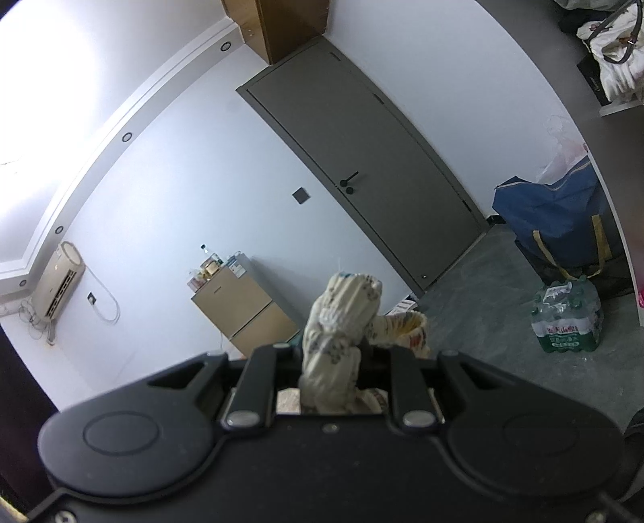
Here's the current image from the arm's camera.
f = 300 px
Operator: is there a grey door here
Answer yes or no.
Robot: yes
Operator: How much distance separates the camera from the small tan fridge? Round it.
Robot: 1.7 metres
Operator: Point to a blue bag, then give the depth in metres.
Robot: <555, 225>, 0.7 metres
